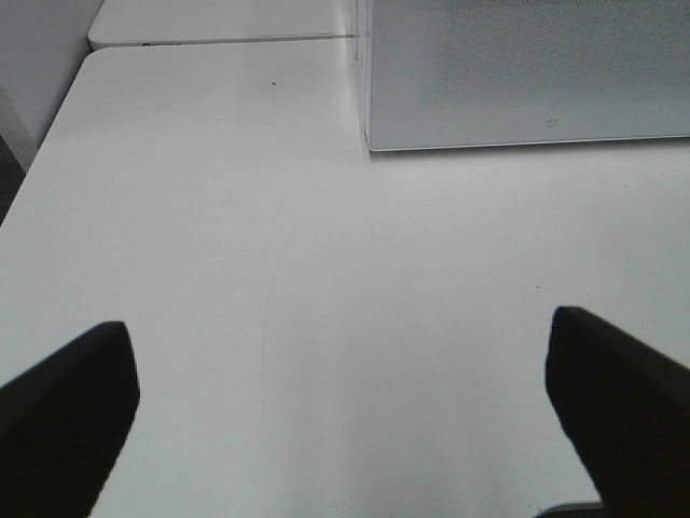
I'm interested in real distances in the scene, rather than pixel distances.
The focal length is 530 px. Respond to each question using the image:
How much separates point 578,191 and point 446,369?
235mm

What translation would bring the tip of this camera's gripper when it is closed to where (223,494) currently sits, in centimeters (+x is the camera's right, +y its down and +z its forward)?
(-7.6, 13.3, 22.0)

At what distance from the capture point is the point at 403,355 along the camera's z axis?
40.1 centimetres

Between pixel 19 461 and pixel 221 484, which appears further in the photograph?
pixel 221 484

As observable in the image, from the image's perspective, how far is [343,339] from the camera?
411 mm

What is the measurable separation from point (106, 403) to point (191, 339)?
12.54 inches

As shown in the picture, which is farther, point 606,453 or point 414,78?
point 414,78

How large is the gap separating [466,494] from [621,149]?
0.39 metres

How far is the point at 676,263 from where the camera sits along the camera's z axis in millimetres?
452

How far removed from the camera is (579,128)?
52.9cm

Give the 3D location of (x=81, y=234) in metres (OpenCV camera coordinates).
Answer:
(-0.238, -0.001, 0.488)

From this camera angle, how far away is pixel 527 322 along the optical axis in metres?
0.42

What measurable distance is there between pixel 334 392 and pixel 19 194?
1.211ft

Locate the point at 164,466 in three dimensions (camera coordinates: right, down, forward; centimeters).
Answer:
(-11.8, 15.2, 35.3)

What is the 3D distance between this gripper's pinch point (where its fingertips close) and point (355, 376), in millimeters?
280

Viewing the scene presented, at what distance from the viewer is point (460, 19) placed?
1.435 feet

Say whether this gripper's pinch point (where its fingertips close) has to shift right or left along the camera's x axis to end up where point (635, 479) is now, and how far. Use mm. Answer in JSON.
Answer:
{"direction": "right", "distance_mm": 50}

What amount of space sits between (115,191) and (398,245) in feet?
0.92

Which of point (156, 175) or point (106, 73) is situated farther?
point (106, 73)

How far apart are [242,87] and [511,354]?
0.43 metres

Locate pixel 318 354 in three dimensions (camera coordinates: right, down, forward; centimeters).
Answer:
(-1.9, 9.0, 40.3)

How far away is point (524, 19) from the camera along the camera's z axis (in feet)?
1.45

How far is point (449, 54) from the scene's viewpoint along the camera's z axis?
45.7 centimetres

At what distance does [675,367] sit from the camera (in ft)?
0.30

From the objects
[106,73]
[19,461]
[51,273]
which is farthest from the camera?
[106,73]

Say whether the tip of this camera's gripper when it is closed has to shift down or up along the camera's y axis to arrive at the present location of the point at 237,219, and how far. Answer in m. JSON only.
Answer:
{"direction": "up", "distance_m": 0.047}

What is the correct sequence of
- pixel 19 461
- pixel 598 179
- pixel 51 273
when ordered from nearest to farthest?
pixel 19 461, pixel 51 273, pixel 598 179
